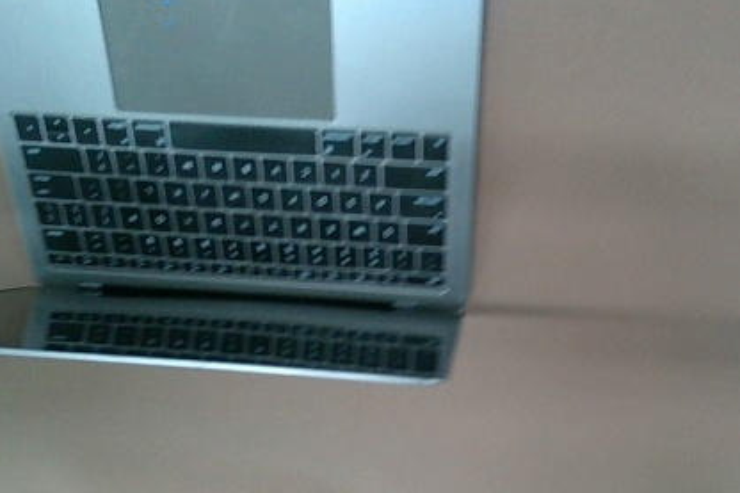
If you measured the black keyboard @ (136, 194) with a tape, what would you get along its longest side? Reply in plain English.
The longest measurement of the black keyboard @ (136, 194) is around 0.271 meters.
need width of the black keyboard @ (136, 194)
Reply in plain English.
The real width of the black keyboard @ (136, 194) is roughly 0.099 meters.
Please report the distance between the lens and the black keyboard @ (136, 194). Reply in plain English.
From the viewpoint of this photo, the black keyboard @ (136, 194) is 0.441 meters away.
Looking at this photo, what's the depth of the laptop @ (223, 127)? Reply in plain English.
Along the camera's viewing axis, the laptop @ (223, 127) is 0.418 meters out.
